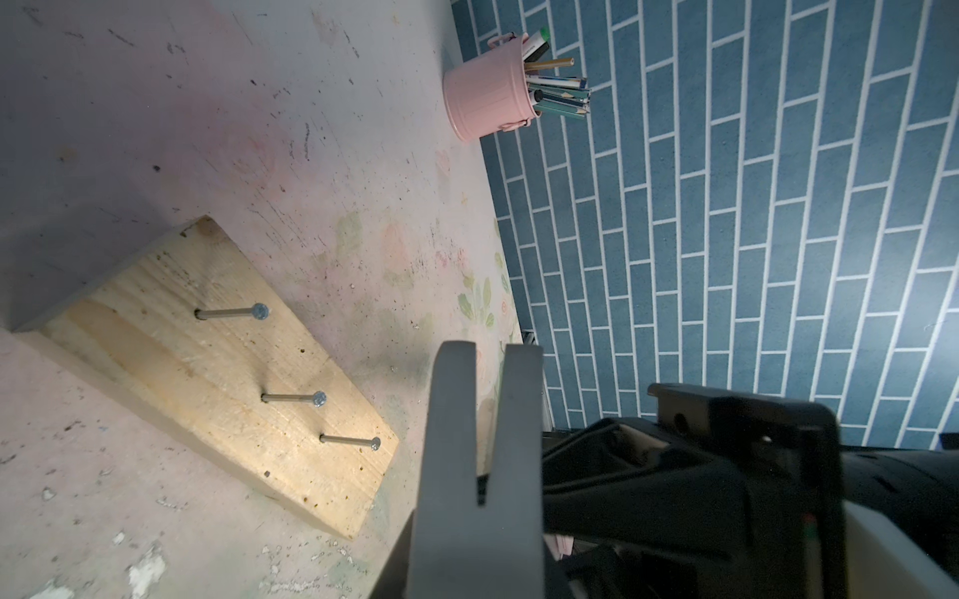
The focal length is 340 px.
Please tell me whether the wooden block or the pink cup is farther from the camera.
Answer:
pink cup
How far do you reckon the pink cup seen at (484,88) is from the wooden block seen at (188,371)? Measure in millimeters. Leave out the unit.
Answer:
448
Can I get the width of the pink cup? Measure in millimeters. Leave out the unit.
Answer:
113
